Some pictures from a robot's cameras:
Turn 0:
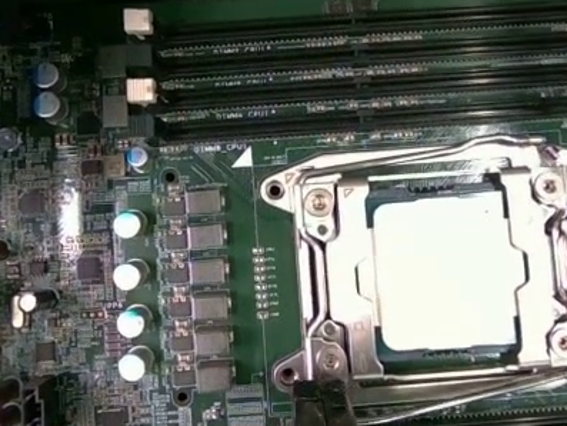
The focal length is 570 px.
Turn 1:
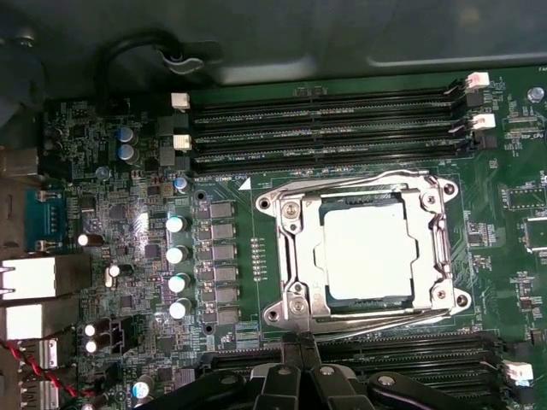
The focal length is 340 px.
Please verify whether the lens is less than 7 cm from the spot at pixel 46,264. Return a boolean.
false
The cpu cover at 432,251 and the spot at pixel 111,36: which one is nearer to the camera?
the spot at pixel 111,36
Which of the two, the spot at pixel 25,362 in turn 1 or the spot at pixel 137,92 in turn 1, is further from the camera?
the spot at pixel 137,92 in turn 1
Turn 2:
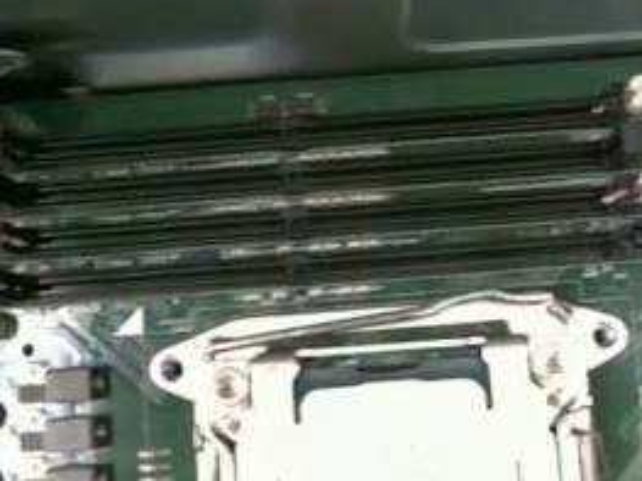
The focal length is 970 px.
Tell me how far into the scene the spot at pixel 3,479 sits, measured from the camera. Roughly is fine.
~21 cm
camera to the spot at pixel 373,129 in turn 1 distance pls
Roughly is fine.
~17 cm
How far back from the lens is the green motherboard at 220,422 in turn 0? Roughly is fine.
~17 cm
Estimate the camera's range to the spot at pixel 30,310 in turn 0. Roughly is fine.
~16 cm
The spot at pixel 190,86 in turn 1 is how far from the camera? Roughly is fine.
~18 cm
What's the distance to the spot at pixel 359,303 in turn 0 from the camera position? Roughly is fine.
~17 cm
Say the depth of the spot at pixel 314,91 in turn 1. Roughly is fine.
~18 cm
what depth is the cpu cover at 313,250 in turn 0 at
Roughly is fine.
~17 cm
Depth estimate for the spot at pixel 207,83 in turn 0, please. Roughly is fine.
~17 cm
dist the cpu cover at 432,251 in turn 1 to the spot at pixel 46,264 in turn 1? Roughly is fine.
~17 cm
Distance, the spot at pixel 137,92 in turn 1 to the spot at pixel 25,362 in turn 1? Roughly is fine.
~14 cm
